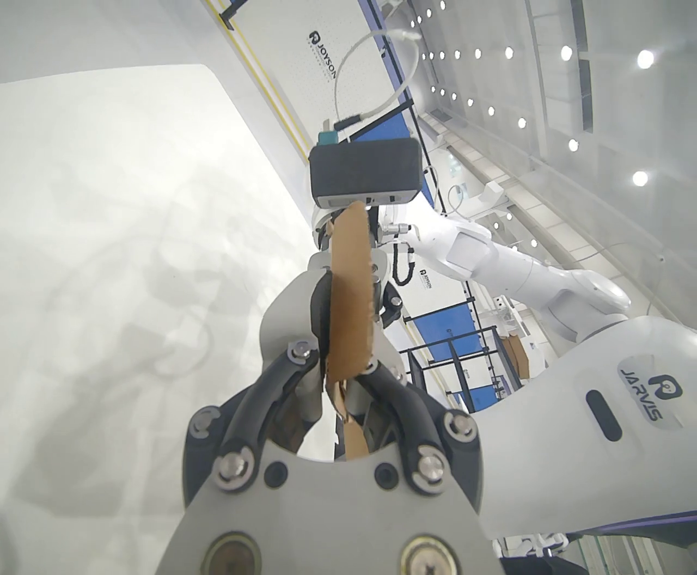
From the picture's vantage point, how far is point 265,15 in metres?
2.087

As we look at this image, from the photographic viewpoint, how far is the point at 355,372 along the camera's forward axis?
3.61 inches

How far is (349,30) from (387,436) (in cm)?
303.0

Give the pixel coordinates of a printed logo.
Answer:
(650, 392)

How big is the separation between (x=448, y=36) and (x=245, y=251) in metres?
7.418

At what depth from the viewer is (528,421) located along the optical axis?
0.399 meters

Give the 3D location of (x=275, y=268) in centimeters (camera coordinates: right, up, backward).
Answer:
(-10.4, 4.3, -47.0)

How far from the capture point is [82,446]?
164mm

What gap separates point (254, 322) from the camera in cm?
37.2

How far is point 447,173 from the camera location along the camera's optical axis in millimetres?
5829

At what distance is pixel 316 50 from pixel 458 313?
357.8 centimetres

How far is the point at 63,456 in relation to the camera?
15.2cm

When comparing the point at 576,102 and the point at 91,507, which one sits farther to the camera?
the point at 576,102

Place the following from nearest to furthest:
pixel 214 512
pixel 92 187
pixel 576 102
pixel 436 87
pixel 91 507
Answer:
1. pixel 214 512
2. pixel 91 507
3. pixel 92 187
4. pixel 576 102
5. pixel 436 87

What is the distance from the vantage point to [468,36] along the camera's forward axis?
15.119 feet

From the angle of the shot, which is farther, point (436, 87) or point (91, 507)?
point (436, 87)

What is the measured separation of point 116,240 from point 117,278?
0.038 meters

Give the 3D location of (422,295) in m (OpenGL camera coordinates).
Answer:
(1.360, -0.061, -3.961)
